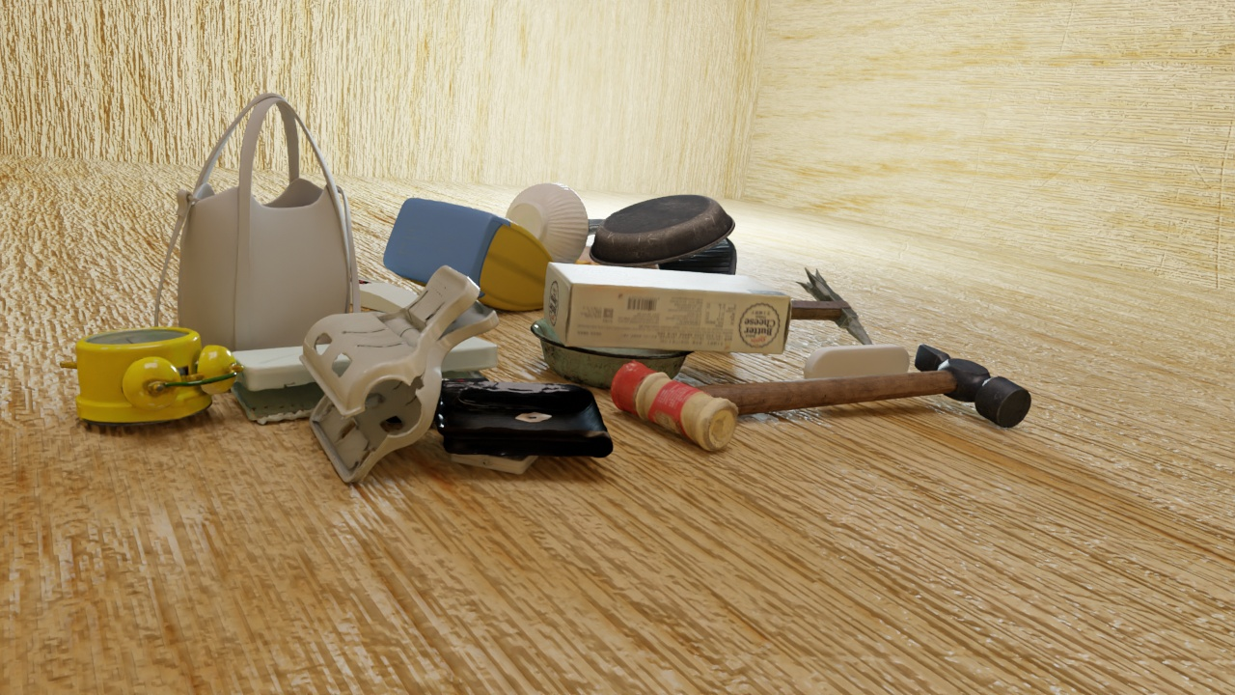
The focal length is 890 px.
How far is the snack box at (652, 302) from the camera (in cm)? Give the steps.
Opposite edges: (544, 303), (790, 317)
Real span: about 22.7 cm
Span in pixels = sqrt((790 - 544)^2 + (317 - 303)^2) = 246 px
Depth = focal length * real span / span in pixels = 890 * 22.7 / 246 = 82.1 cm
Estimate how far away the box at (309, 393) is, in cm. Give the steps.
Opposite edges: (236, 379), (496, 366)
Real span: about 20.3 cm
Span in pixels = sqrt((496 - 236)^2 + (379 - 366)^2) = 260 px
Depth = focal length * real span / span in pixels = 890 * 20.3 / 260 = 69.5 cm
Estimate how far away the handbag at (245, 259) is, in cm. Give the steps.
Opposite edges: (262, 94), (260, 389)
Real span: about 24.1 cm
Span in pixels = sqrt((262 - 260)^2 + (389 - 94)^2) = 295 px
Depth = focal length * real span / span in pixels = 890 * 24.1 / 295 = 72.7 cm
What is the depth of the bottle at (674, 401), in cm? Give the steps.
Opposite edges: (614, 376), (733, 433)
Real span: about 10.3 cm
Span in pixels = sqrt((733 - 614)^2 + (433 - 376)^2) = 132 px
Depth = focal length * real span / span in pixels = 890 * 10.3 / 132 = 69.4 cm
